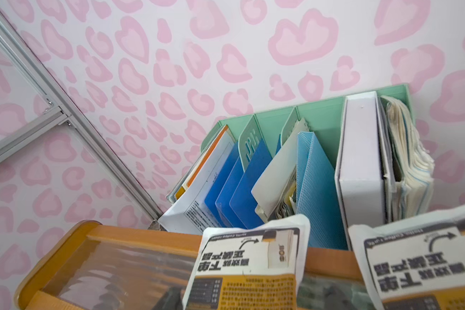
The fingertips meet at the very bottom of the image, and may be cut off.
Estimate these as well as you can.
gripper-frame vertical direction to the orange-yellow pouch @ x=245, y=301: Down.
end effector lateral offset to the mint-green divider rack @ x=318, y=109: 4.3 inches right.
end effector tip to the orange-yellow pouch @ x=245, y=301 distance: 2.6 inches.
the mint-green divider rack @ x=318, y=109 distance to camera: 15.6 inches.
